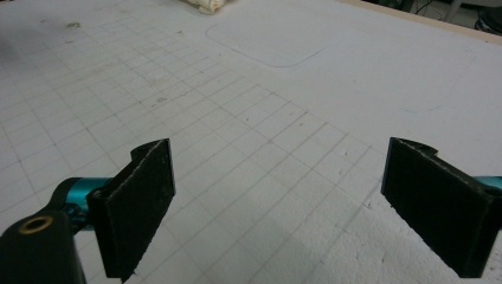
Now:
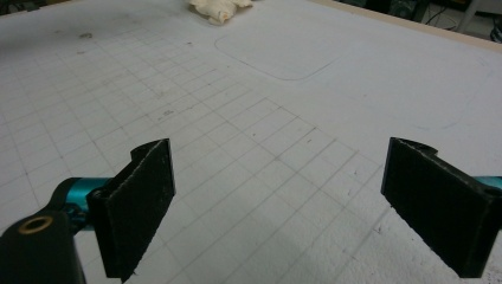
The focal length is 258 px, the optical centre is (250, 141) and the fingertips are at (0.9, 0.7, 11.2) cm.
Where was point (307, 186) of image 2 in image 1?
[299, 166]
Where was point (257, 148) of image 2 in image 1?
[250, 132]
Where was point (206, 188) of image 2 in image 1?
[201, 171]
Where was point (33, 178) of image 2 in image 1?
[27, 164]
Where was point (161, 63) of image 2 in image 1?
[152, 51]
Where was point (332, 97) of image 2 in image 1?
[322, 83]
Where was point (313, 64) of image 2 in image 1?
[303, 51]
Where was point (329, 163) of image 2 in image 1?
[321, 145]
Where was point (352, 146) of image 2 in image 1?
[342, 128]
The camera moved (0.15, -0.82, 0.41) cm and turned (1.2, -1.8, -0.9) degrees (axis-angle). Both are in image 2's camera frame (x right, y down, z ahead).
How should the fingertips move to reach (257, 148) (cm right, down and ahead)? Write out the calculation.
Same point in image 1: (250, 132)
Lens distortion: small
With the camera's turn undone = (250, 132) rotated by (-1.2, 1.8, 0.9) degrees = (258, 137)
Disparity in y = 137 − 148 = -11 px
Pixels from centre = 137 − 141 = -4 px
Depth = (focal length × move down − pixels from centre × move ahead) ÷ disparity = (258 × (-0.82) − (-4) × 0.41) ÷ (-11) = (-211.56 − (-1.64)) ÷ (-11) = -209.92 ÷ (-11) = 19.1 cm
Right of the camera = (x − centre x) × depth ÷ focal length = (257 − 250) × 19.1 ÷ 258 = 0.5 cm
Down from the camera = (y − centre y) × depth ÷ focal length = (148 − 141) × 19.1 ÷ 258 = 0.5 cm
Offset = (right, down, depth) − fingertips = (0.5, 0.5, 19.1) − (0.9, 0.7, 11.2) = (-0.4, -0.2, 7.9) cm
Would closing now pinch that exact spot? no
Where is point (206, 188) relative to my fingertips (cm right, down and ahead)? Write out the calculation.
Same point in image 1: (201, 171)
Lens distortion: small, but there's too little parallax to triangulate reliably
Depth ≈ 17.4 cm
Right of the camera = (x − centre x) × depth ÷ focal length = (206 − 250) × 17.4 ÷ 258 = -3.0 cm
Down from the camera = (y − centre y) × depth ÷ focal length = (188 − 141) × 17.4 ÷ 258 = 3.2 cm
Offset = (right, down, depth) − fingertips = (-3.0, 3.2, 17.4) − (0.9, 0.7, 11.2) = (-3.9, 2.5, 6.2) cm
Would closing now pinch that exact spot? no
